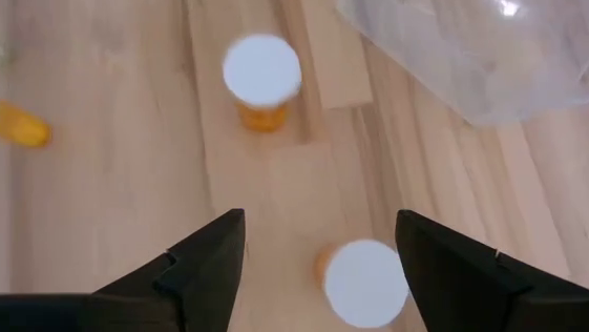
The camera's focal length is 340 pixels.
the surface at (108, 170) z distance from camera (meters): 0.244
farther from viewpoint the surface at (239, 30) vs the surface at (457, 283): surface at (239, 30)
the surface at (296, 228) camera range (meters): 0.246
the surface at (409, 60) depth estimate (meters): 0.278
